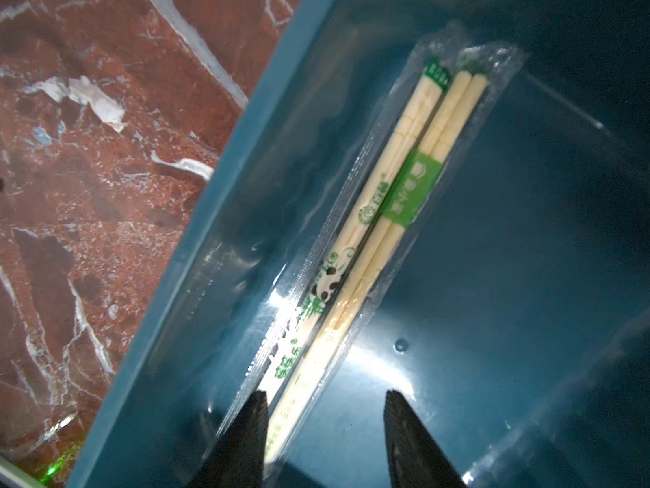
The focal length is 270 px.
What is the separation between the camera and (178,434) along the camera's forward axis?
0.436 ft

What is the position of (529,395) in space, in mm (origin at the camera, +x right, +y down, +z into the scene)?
(90, 62, 121)

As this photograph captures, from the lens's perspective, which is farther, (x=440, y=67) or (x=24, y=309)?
(x=24, y=309)

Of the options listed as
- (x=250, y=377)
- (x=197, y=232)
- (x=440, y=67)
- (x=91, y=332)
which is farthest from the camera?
(x=91, y=332)

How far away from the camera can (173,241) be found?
137 mm

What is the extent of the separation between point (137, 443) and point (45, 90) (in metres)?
0.15

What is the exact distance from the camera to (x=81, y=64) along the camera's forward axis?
0.417 feet

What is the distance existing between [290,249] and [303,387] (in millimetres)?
61

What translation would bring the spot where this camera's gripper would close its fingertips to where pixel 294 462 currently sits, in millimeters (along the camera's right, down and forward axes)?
(-16, 56, 49)

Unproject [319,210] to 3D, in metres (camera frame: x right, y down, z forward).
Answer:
(-0.003, -0.013, 0.115)

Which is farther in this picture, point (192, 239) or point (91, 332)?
point (91, 332)

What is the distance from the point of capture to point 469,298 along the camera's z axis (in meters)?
0.12

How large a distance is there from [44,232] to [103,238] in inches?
1.41

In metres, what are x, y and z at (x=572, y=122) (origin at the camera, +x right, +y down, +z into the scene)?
(0.090, -0.041, 0.100)

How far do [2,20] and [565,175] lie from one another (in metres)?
0.26

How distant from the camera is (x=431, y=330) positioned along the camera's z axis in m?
0.12

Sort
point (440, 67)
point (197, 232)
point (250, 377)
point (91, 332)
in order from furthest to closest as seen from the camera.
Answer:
point (91, 332), point (250, 377), point (440, 67), point (197, 232)

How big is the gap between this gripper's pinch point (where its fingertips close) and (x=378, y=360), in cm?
4.2

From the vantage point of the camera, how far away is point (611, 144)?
3.91 inches

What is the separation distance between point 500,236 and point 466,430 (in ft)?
0.28

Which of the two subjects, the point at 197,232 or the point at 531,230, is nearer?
the point at 197,232

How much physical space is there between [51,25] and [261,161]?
148mm

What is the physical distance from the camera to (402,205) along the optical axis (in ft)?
0.36

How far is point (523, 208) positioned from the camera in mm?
109

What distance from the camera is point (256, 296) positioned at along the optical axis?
0.12 m

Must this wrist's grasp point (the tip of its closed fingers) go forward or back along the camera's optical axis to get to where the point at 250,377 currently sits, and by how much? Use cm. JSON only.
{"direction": "forward", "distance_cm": 3.8}

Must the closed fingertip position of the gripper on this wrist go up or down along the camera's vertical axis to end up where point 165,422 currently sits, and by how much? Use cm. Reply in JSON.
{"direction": "down", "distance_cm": 2.0}
